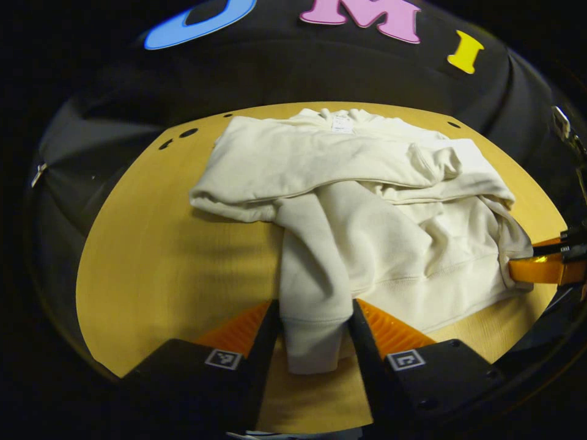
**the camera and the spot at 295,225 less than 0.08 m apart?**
No.

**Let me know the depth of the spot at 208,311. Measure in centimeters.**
Approximately 14.2 cm.

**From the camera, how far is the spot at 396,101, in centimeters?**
Approximately 47.9 cm.

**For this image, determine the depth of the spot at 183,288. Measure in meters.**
Approximately 0.158 m.

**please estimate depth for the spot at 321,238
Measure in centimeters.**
Approximately 14.6 cm.

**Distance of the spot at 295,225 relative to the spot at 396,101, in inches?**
Approximately 25.8 in.

